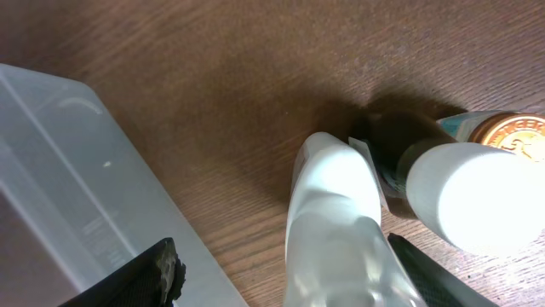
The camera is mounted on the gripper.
Seen from the camera, point 219,176 lies at a depth of 195 millimetres.
Point 300,141 lies at a distance from point 232,278 of about 114 millimetres.
From the lens, point 367,73 is about 177 millimetres away.
